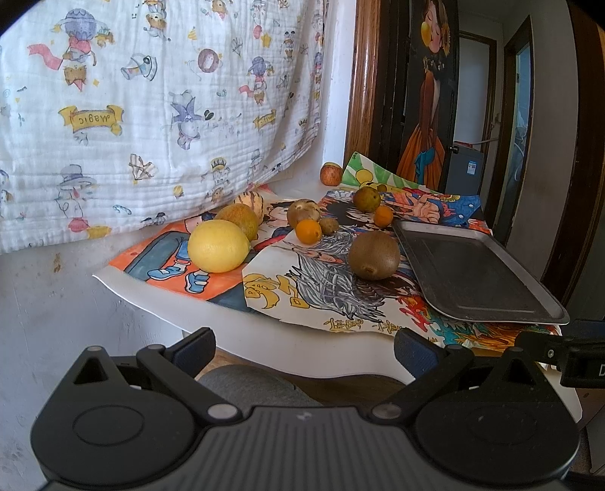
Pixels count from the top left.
Find the true width of the brownish round fruit located at (374, 256). In centimeters, please.
5.3 centimeters.

7 centimeters of clearance, enough for the small orange located at (307, 229)?
Yes.

What's the range from the camera to the yellow fruit located at (217, 247), in centimeters?
25.9 centimeters.

Give me the depth of the brownish round fruit located at (374, 256). In centimeters, please.
27.9 centimeters.

